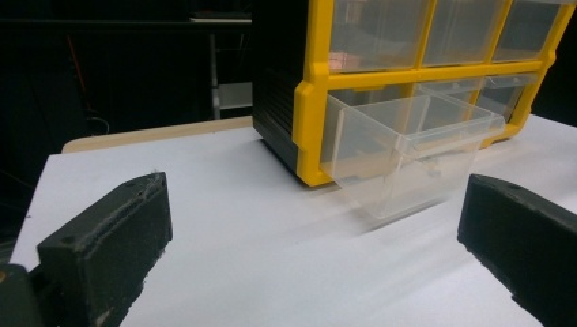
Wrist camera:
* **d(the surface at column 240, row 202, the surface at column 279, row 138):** 8.6 cm
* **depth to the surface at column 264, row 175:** 34.8 cm
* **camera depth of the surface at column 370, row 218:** 28.6 cm
